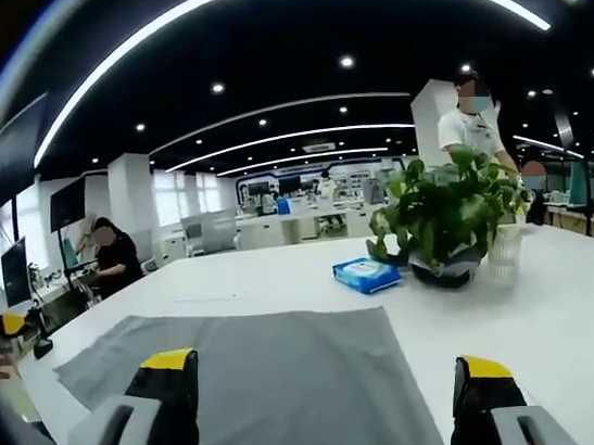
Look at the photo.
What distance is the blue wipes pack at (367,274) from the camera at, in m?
Approximately 0.515 m.

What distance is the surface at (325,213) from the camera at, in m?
Approximately 2.992 m.

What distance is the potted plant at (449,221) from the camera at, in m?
Approximately 0.364 m.

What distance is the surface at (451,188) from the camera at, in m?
Approximately 0.368 m.

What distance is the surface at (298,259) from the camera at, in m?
Approximately 0.874 m.

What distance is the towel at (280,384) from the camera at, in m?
Approximately 0.249 m.

